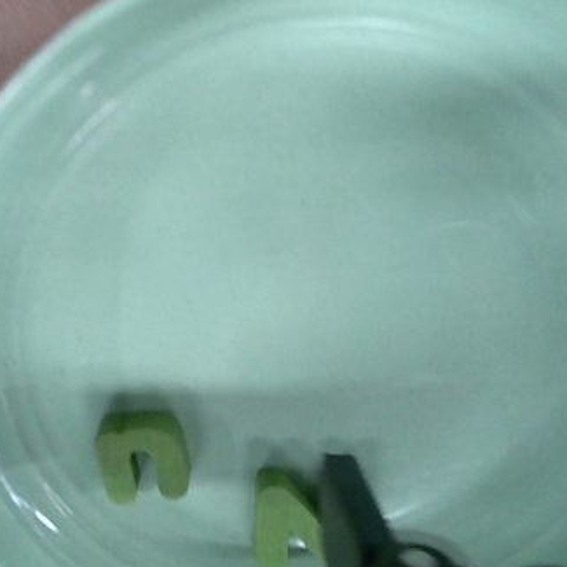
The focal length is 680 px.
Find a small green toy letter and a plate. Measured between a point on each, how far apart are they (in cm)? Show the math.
Small green toy letter: pixel (126, 433), depth ~ 18.0 cm
Plate: pixel (382, 194), depth ~ 16.5 cm
Offset in the image plane ~ 9.0 cm
Depth offset = 18.0 - 16.5 = 1.5 cm
Straight-line distance = sqrt(offset in the image plane**2 + depth offset**2) = sqrt(9.0**2 + 1.5**2) = 9.1 cm
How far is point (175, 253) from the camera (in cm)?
17.1
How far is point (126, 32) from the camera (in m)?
0.138
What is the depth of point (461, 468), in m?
0.188
